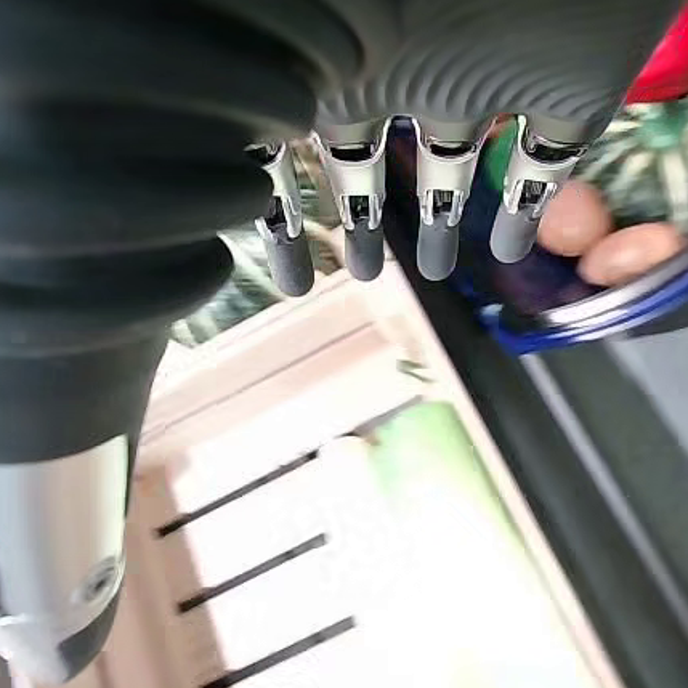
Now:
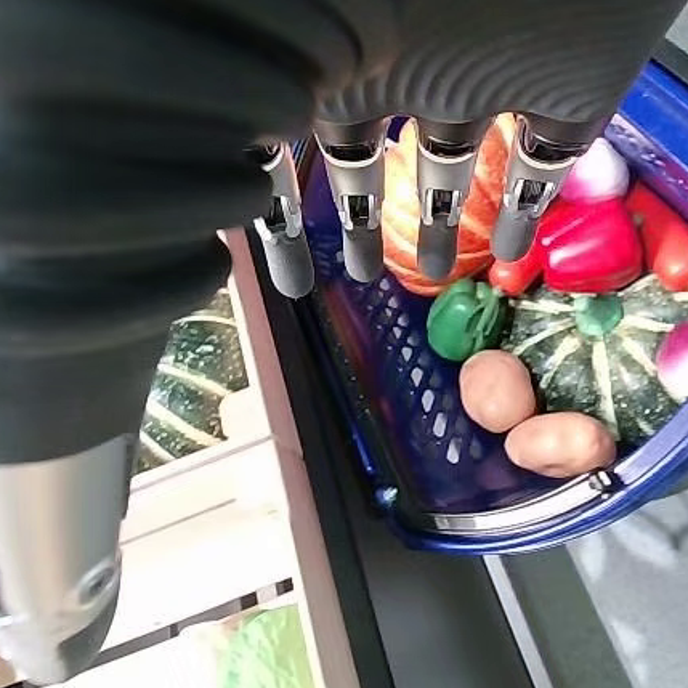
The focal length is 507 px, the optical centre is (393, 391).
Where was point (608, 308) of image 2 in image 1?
[673, 117]
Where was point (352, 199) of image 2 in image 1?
on the gripper
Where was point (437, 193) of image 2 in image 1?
on the gripper
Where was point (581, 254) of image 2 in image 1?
hidden
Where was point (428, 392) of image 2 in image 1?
hidden
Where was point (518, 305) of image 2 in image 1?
hidden
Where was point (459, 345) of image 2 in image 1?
hidden
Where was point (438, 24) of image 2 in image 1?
on the gripper
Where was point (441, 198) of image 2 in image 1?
on the gripper
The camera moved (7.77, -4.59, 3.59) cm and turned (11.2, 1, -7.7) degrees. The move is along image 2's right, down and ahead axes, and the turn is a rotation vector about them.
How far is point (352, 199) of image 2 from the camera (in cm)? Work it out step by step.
Same point in image 1: it moves with the camera, so can't triangulate
Depth by eye ≈ 14.9 cm
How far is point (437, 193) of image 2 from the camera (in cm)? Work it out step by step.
Same point in image 1: it moves with the camera, so can't triangulate
Depth by eye ≈ 15.0 cm
